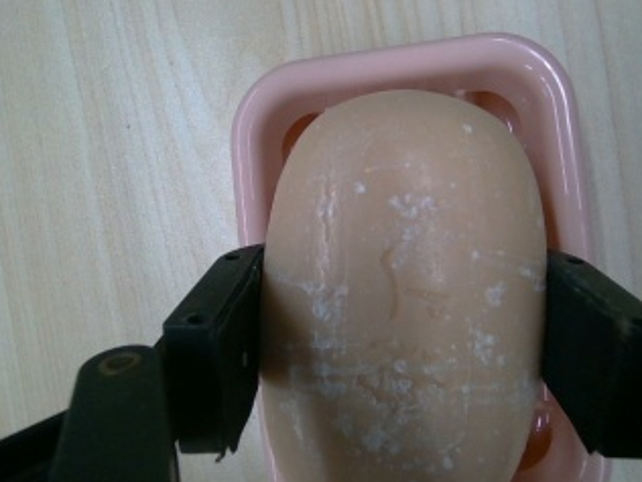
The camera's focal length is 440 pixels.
need distance the surface at x=445, y=352 to the surface at x=27, y=360
[centimeters] Digits only. 15.3
Give a pixel on the pale beige soap bar, and its distance along the optical axis in centimeters. x=401, y=182, 7.4 centimetres
Is the surface at x=553, y=375 more distant from the camera than 10 centimetres? no
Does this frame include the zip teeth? no
